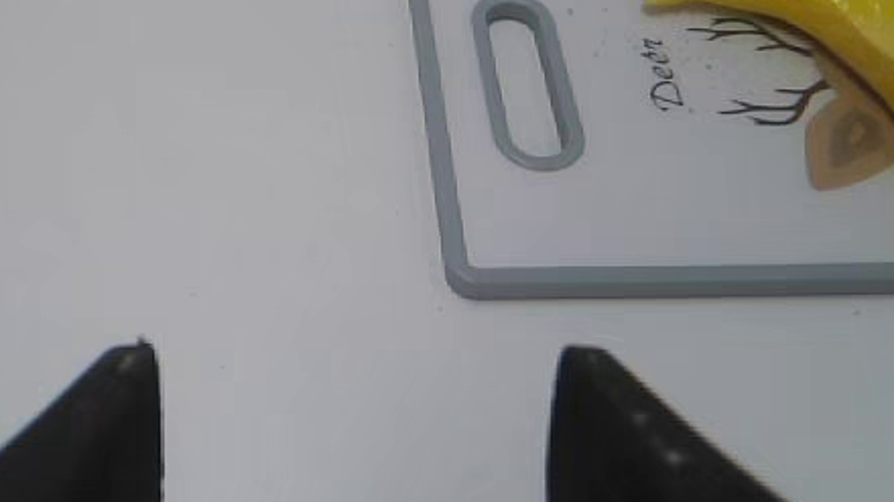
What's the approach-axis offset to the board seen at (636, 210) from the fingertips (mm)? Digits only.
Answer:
283
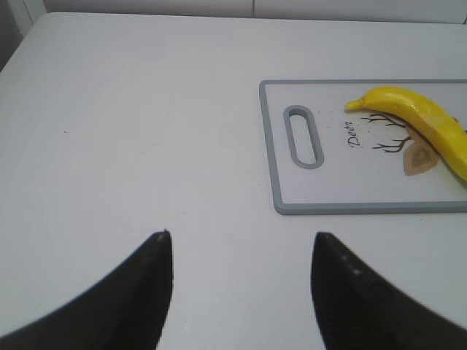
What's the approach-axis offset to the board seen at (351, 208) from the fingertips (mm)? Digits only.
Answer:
254
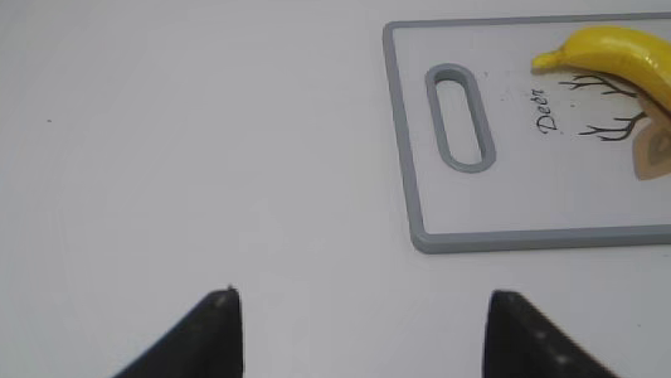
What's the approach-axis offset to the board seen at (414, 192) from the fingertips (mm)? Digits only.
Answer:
288
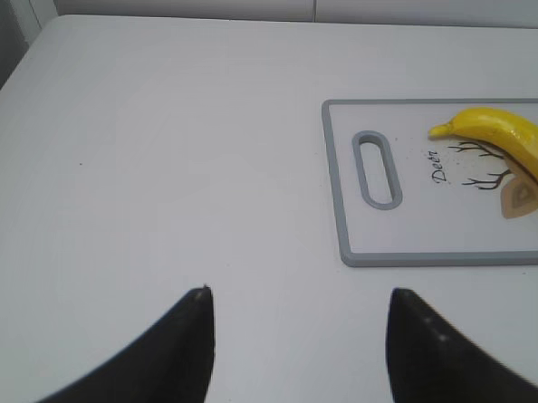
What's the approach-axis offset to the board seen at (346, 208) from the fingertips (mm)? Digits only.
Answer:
301
